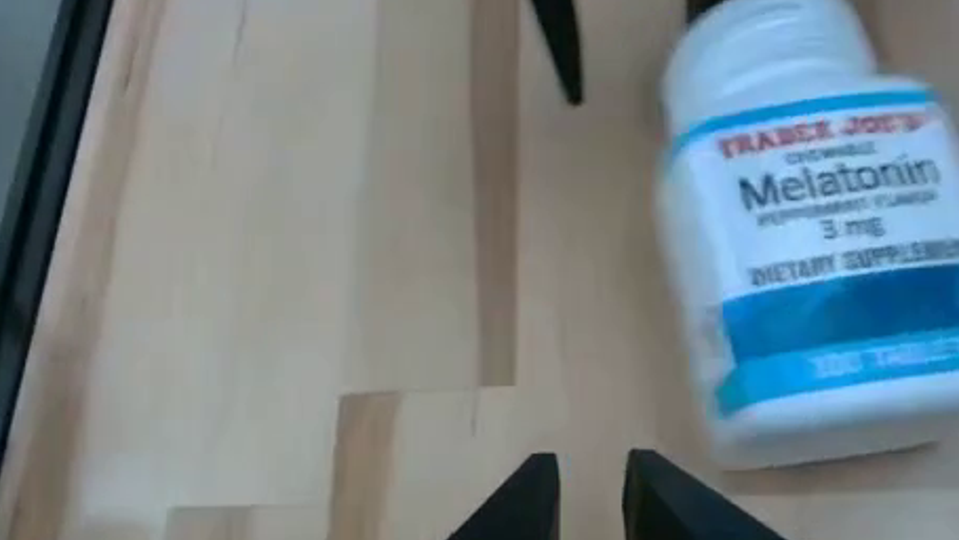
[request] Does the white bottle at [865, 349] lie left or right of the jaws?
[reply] right
